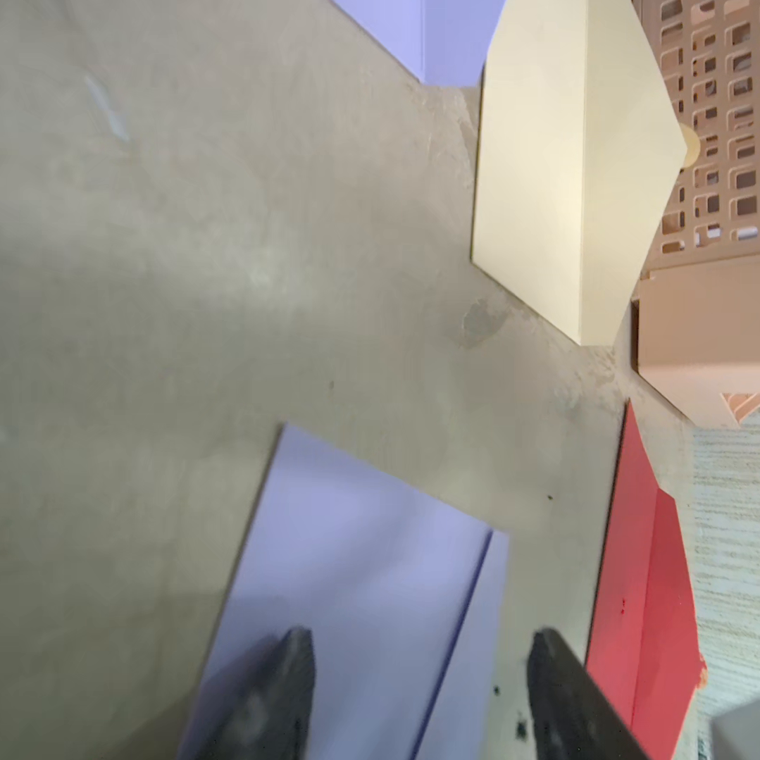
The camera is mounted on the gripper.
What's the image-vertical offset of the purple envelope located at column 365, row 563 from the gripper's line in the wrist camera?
up: 0.005 m

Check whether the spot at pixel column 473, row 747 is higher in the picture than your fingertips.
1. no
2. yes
1. no

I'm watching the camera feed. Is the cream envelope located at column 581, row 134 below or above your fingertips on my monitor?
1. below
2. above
2. above

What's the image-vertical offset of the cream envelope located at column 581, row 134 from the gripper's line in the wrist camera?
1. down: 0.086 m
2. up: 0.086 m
2. up: 0.086 m

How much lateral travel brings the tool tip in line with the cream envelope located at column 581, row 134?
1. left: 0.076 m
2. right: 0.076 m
2. right: 0.076 m

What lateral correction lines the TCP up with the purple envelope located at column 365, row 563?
left: 0.014 m

